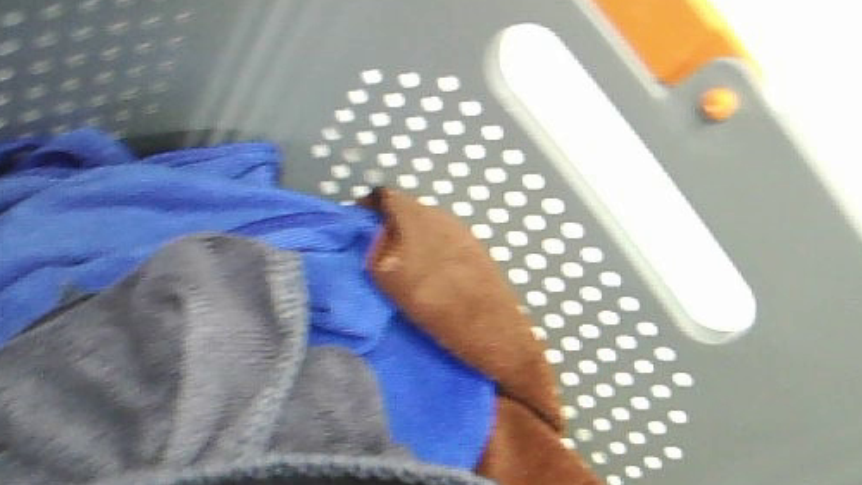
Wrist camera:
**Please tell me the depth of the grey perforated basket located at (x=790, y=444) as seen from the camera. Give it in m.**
The camera sees the grey perforated basket located at (x=790, y=444) at a depth of 0.263 m.

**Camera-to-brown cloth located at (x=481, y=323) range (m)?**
The picture puts the brown cloth located at (x=481, y=323) at a depth of 0.285 m.

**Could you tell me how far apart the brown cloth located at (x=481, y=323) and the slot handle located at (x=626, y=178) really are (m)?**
Going straight from the brown cloth located at (x=481, y=323) to the slot handle located at (x=626, y=178) covers 0.067 m.

